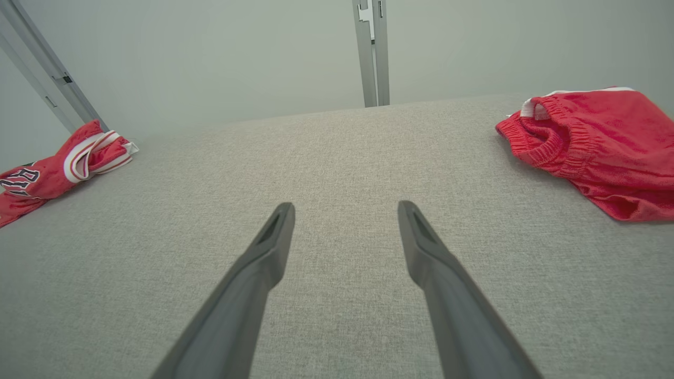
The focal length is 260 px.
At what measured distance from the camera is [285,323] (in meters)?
0.195

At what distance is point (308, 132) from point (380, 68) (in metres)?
0.416

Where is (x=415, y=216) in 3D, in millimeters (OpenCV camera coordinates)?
(30, 10, 98)

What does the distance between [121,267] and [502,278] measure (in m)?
0.354

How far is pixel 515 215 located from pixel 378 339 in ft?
0.519

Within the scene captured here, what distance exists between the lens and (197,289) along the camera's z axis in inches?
9.00

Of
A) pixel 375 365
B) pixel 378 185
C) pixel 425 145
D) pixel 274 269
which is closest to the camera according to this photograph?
pixel 274 269

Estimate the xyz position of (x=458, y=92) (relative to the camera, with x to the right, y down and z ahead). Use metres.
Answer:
(0.341, -0.267, 0.719)

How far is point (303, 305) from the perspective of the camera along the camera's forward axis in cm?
20.1

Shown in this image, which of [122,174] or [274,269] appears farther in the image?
[122,174]

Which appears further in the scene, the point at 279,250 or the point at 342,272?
the point at 342,272

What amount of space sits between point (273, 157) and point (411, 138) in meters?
0.191

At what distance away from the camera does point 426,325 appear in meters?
0.177

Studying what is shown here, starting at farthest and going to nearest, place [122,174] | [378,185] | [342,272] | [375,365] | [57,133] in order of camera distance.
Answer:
[57,133]
[122,174]
[378,185]
[342,272]
[375,365]

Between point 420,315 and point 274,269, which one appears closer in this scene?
point 274,269

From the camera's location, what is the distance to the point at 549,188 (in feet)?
0.785

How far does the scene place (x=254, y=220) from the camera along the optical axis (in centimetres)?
27.5

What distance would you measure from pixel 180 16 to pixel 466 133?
0.793 metres

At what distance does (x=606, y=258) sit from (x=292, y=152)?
33.6 centimetres

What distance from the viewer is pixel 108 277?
0.259m

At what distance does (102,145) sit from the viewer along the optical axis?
0.442m

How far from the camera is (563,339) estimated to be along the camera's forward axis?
0.157 metres

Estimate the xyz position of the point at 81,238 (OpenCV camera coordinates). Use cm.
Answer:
(-32.0, 6.2, 31.2)
